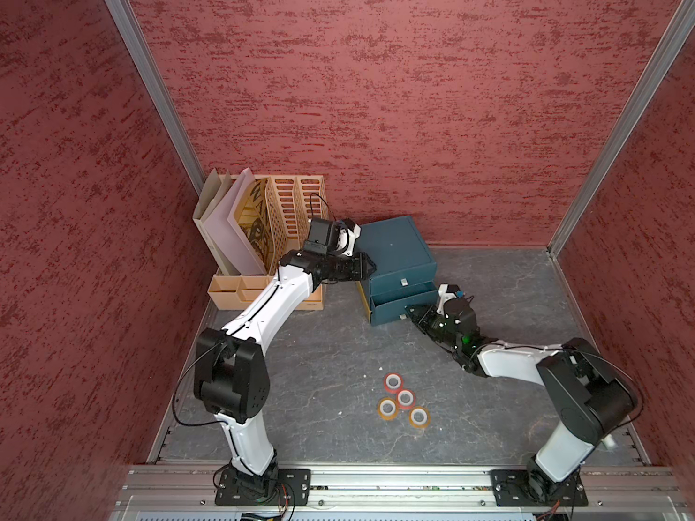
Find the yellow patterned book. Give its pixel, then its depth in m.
(256, 215), 1.029 m
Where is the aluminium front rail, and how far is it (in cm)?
(357, 490), 76.7 cm
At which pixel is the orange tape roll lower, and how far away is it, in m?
(419, 417), 0.859 m
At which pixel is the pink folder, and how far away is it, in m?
(218, 223), 0.912 m
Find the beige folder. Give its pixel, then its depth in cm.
(215, 187), 97.9 cm
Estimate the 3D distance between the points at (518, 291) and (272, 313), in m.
0.855
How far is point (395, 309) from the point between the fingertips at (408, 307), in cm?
4.2
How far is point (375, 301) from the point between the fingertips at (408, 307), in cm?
9.3
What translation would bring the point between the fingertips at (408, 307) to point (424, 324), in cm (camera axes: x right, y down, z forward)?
3.2, 3.5, -9.5
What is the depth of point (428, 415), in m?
0.856
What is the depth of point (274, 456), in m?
0.669
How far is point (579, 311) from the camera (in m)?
1.130
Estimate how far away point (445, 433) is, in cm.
83.5
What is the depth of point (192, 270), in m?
1.034
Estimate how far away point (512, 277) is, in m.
1.159
